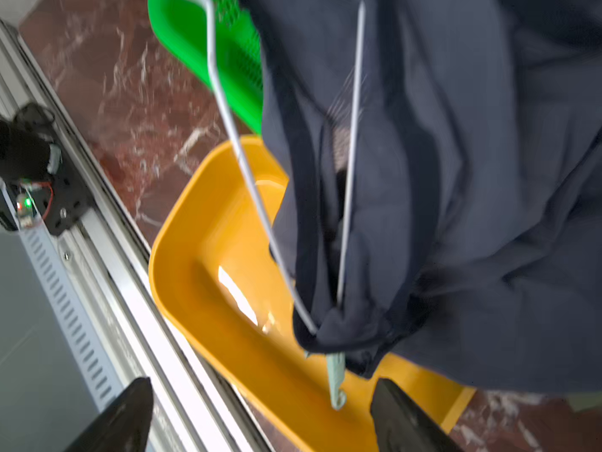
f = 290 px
Is the TCP nearer the yellow tray seen at (214,270) or the bright green perforated plastic basket seen at (177,17)? yellow tray
